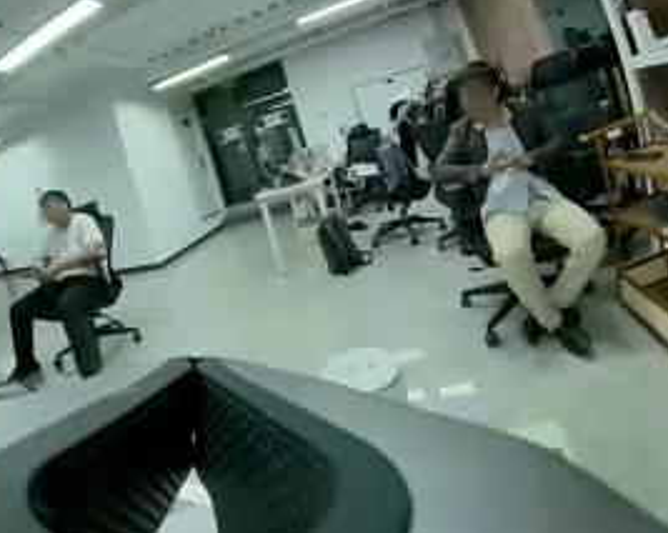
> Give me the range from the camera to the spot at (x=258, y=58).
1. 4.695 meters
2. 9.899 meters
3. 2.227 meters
1.
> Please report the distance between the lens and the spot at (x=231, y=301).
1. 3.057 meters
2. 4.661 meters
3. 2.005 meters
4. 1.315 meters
1.
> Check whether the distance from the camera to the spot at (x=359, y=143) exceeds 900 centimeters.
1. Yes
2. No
2.
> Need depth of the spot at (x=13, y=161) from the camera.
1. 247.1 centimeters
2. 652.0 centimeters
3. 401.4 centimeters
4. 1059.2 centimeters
3.
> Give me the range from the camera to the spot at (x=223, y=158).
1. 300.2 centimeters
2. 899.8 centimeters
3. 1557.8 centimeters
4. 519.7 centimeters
4.
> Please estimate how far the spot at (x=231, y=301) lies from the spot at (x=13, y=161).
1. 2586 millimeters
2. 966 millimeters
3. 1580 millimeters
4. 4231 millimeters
4.
